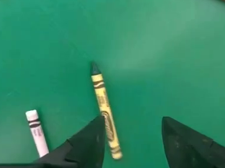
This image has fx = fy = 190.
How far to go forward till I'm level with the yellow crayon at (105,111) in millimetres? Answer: Approximately 48 millimeters.
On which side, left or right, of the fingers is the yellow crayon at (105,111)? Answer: Left.
